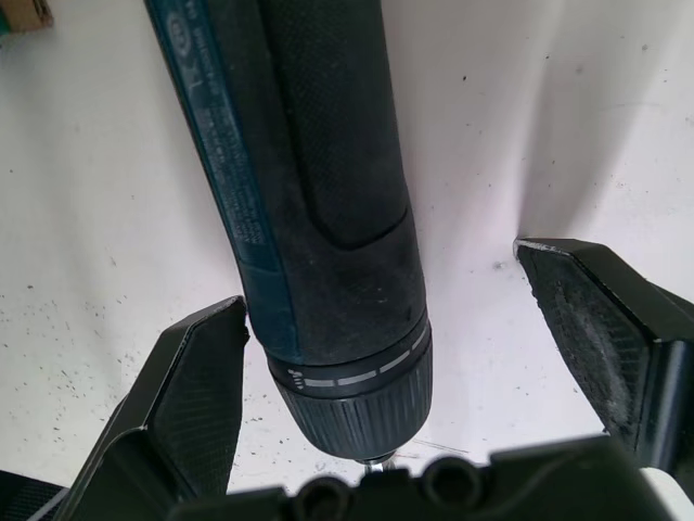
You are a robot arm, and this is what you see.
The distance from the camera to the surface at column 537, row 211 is 105 millimeters.
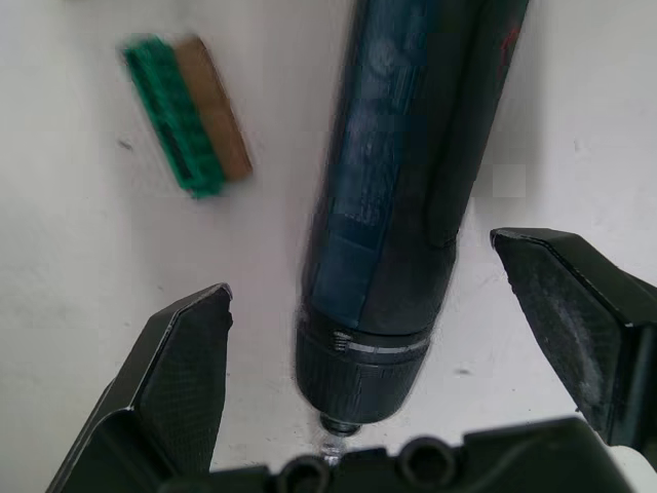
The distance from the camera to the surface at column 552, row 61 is 97 millimeters.
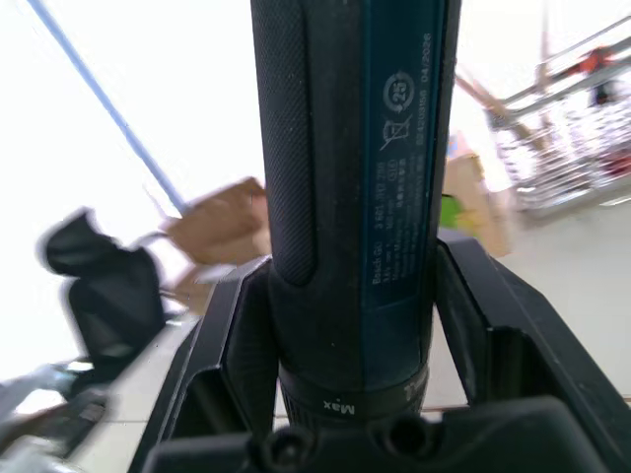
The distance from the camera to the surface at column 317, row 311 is 75 millimeters.
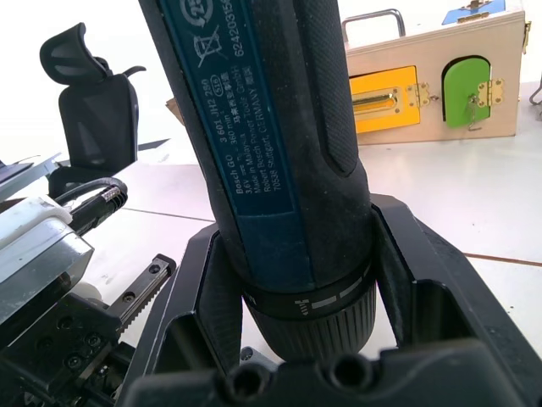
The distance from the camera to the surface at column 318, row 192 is 63 millimeters.
